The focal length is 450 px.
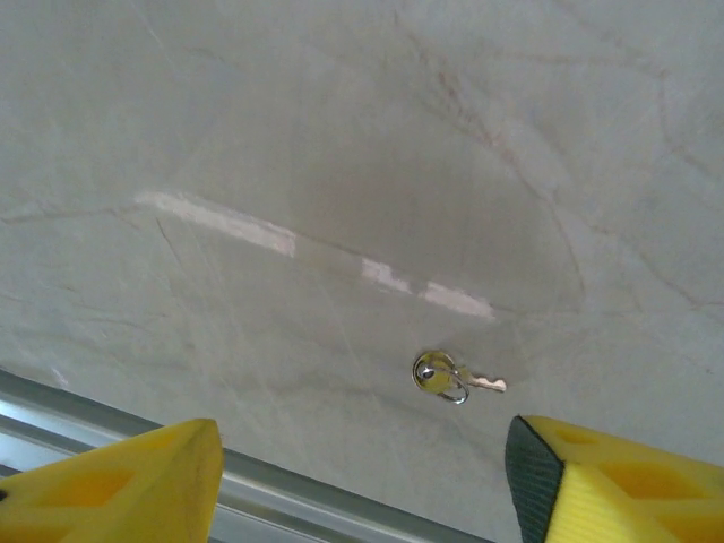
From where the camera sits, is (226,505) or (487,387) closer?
(487,387)

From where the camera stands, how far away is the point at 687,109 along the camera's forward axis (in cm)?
10.5

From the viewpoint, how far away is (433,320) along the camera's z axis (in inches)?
5.34

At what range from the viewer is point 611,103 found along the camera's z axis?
107 millimetres

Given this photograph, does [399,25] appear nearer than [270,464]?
Yes

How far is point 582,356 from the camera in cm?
13.3

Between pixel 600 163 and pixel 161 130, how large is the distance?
119mm

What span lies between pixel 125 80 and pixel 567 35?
0.376 feet

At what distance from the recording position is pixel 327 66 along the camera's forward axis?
0.370ft

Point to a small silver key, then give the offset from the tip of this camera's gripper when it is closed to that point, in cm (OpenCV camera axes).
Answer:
(455,377), offset (3.0, -0.2, 4.9)

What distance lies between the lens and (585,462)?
0.070m

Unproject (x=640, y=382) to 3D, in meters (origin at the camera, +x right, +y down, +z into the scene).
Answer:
(0.086, 0.033, 0.134)

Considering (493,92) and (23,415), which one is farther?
(23,415)

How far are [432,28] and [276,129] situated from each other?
0.047 metres

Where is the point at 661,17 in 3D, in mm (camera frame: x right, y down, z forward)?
(68, -57, 99)

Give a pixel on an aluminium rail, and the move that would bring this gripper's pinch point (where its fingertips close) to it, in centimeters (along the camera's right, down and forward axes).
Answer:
[284, 498], offset (-2.9, 5.2, 7.7)

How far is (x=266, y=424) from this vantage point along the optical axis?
16.1cm

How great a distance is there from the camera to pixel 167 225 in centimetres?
13.6

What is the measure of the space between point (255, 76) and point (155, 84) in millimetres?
29
